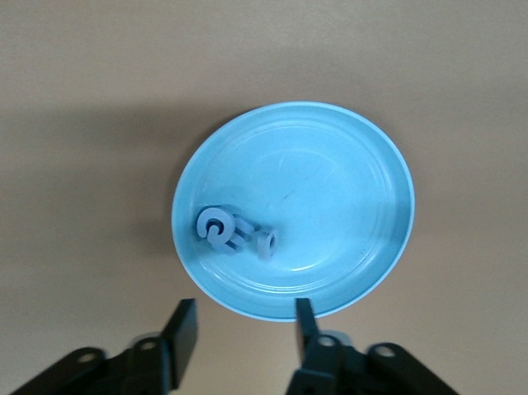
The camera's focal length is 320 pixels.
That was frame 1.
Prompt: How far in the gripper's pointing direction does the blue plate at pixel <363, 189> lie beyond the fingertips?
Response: 4.1 inches

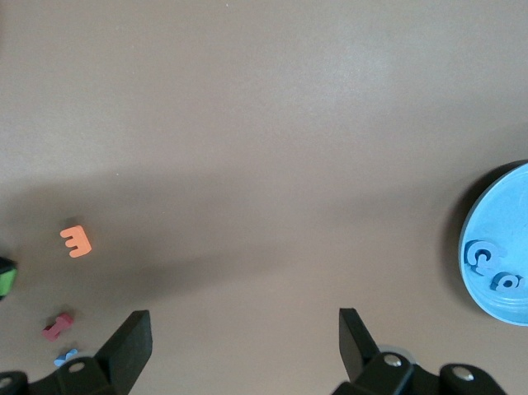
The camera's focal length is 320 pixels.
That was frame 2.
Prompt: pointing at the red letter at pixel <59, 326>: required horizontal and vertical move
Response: 8.5 inches to the left, 4.0 inches down

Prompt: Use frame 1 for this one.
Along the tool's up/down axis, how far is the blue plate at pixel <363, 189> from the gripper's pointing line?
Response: 2.2 inches up

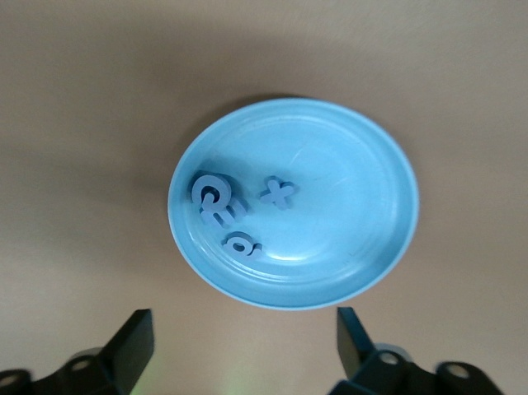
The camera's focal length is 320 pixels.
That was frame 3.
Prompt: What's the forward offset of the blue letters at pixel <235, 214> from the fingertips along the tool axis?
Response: 4.3 inches

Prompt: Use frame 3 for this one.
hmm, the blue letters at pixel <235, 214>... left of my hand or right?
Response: left

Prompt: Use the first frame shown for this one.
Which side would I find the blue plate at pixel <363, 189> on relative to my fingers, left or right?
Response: right

